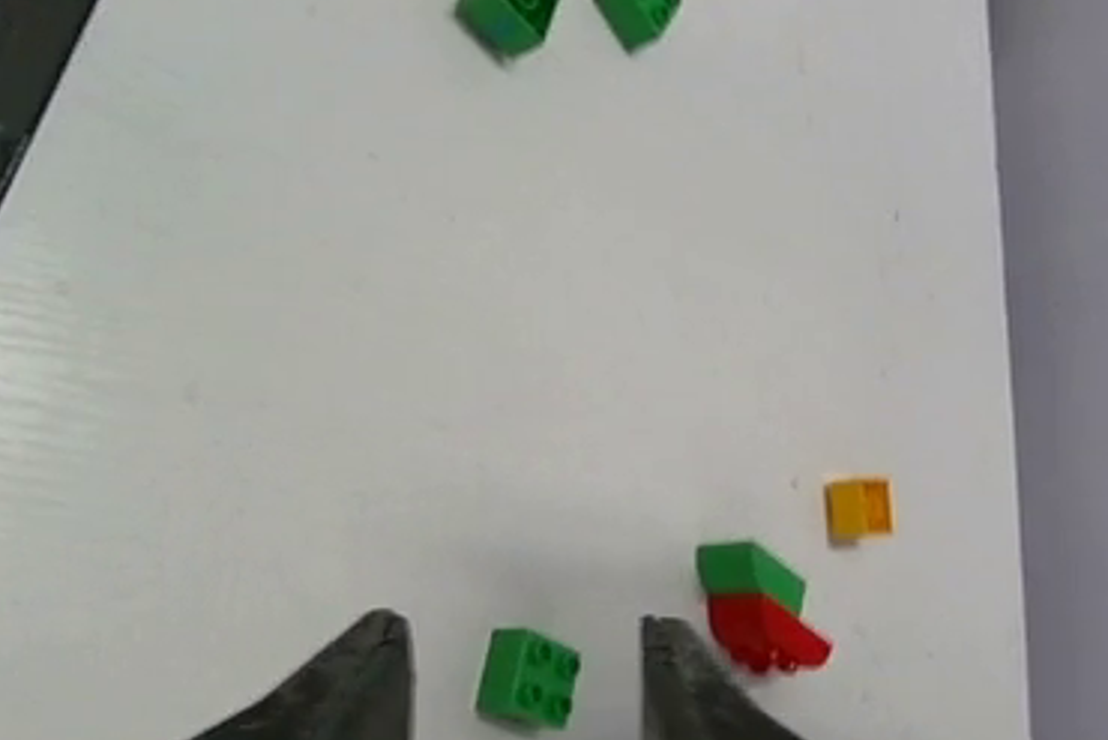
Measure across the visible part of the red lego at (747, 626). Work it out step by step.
Real size ≈ 5.6 cm
Edges: (711, 602), (808, 667)
Size in pixels = sqrt((808 - 711)^2 + (667 - 602)^2) = 117 px
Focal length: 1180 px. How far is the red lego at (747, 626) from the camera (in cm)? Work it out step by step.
Depth = focal length * real size / size in pixels = 1180 * 5.6 / 117 = 56.5 cm
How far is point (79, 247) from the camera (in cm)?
35.0
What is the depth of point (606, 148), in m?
0.535
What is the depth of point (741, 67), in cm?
62.8
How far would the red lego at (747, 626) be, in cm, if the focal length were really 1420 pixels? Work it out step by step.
Depth = focal length * real size / size in pixels = 1420 * 5.6 / 117 = 68.0 cm
